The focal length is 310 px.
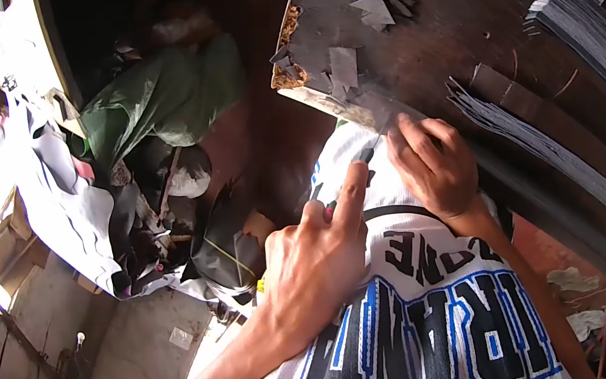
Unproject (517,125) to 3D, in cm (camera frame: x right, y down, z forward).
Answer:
(20.9, -7.1, 24.5)

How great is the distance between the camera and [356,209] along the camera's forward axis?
23.1 cm

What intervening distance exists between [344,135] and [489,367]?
42.0 cm

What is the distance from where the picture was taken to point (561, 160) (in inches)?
9.48

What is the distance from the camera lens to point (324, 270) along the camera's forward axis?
0.700ft

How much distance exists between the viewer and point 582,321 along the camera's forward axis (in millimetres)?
1667

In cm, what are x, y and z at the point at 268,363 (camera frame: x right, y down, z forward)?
(-3.3, 14.0, 22.0)

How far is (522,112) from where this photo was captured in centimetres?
23.7

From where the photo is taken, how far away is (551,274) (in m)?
1.64

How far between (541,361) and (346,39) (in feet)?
1.09

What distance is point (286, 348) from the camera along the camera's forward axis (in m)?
0.22

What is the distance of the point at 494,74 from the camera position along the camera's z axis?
0.23 m

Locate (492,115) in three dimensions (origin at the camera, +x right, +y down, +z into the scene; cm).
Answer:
(18.3, -7.9, 25.3)

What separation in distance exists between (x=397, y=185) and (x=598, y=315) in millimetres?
2820

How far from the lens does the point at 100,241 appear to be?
130.8 centimetres

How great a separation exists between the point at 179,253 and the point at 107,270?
1048mm
